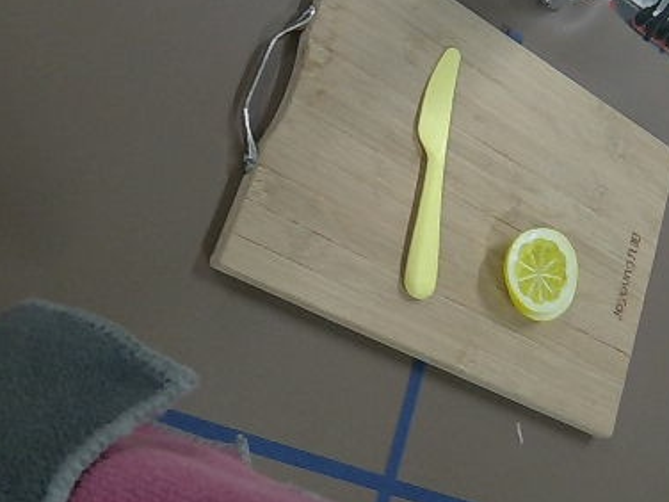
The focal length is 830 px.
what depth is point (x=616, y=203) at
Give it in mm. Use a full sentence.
From the viewpoint of this photo, point (x=616, y=203) is 626 millimetres away.

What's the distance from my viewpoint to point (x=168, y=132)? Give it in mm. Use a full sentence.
The distance between the lens and point (x=168, y=132) is 477 millimetres.

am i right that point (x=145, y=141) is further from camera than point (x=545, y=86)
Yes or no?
No

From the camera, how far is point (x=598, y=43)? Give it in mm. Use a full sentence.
The depth of point (x=598, y=43) is 647 millimetres.

